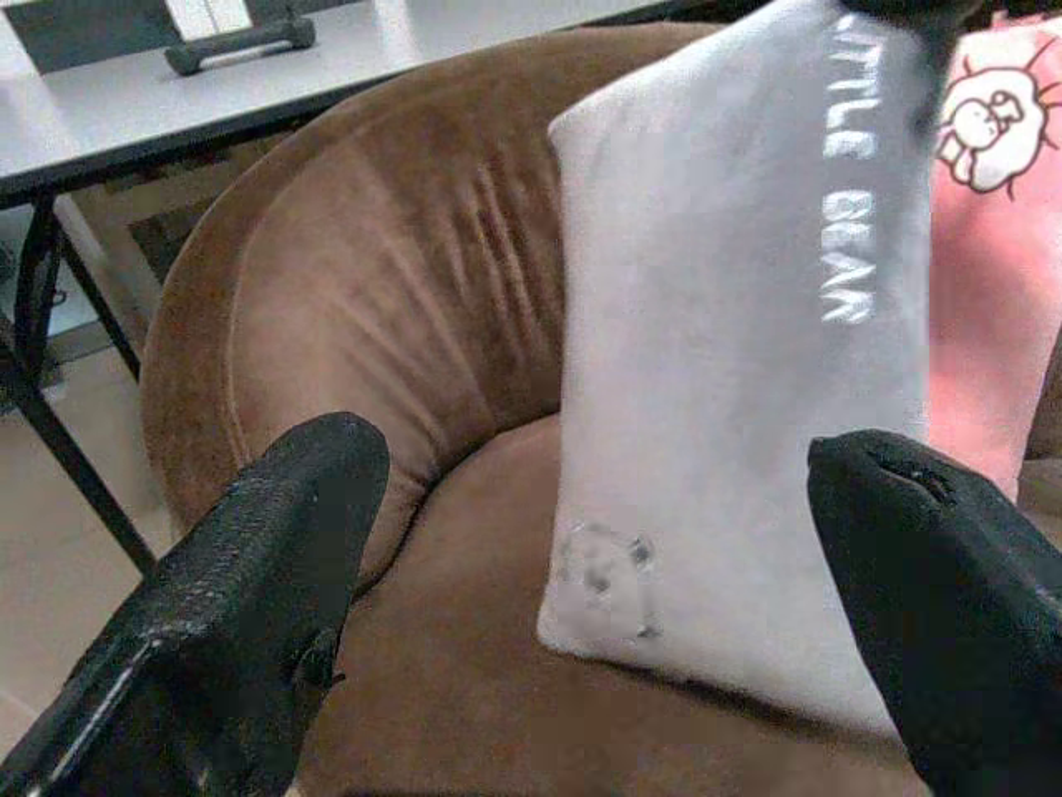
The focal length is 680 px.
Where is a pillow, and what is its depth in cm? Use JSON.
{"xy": [747, 178], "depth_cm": 36.1}
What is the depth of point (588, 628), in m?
0.46
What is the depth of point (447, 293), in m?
0.66
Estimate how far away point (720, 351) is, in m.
0.38
